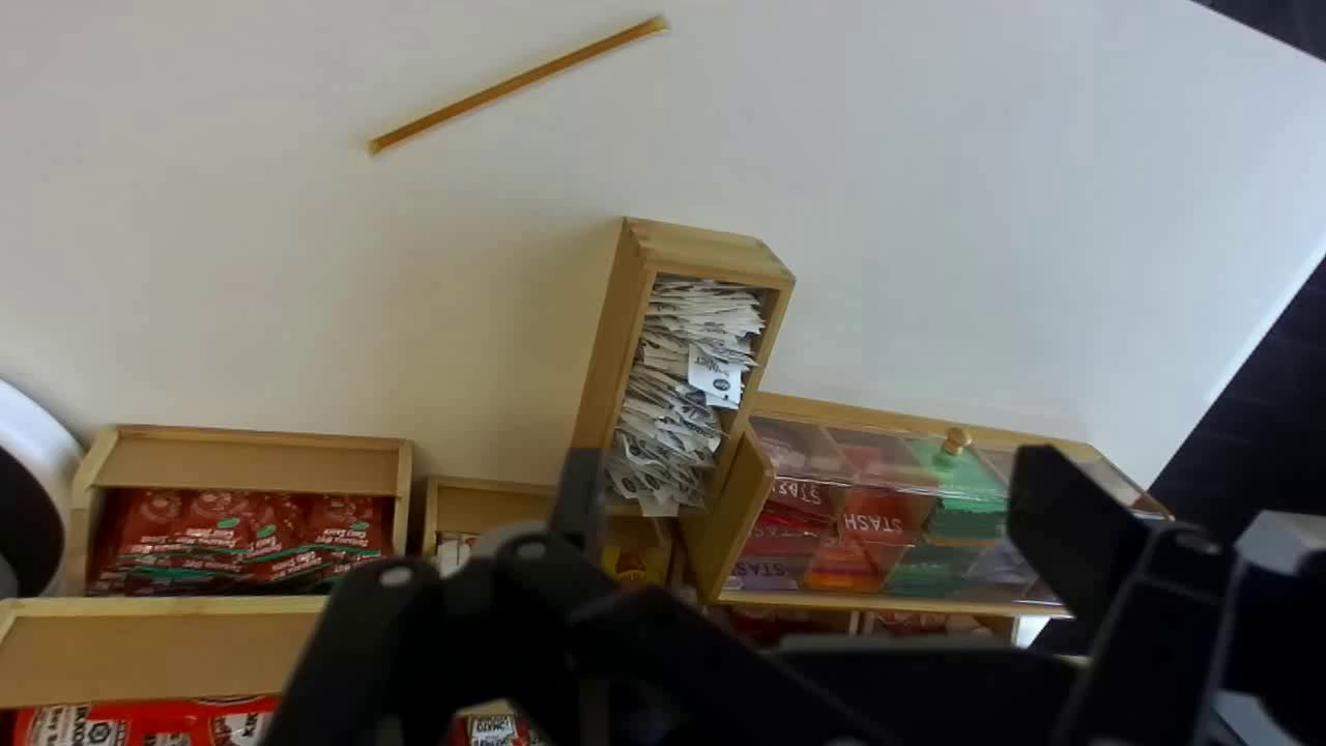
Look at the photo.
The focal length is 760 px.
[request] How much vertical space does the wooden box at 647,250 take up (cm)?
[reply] about 5.8 centimeters
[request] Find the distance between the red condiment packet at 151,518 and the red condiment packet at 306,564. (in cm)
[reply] about 8.3 centimeters
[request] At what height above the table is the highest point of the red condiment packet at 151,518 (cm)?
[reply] about 8.0 centimeters
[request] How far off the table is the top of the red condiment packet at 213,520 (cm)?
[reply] about 8.1 centimeters
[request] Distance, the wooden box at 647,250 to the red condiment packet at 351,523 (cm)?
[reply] about 23.2 centimeters
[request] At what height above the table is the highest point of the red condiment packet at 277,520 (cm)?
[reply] about 8.2 centimeters
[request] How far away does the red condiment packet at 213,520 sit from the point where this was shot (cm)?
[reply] about 41.4 centimeters
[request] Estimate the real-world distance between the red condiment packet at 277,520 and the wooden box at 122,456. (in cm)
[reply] about 9.2 centimeters
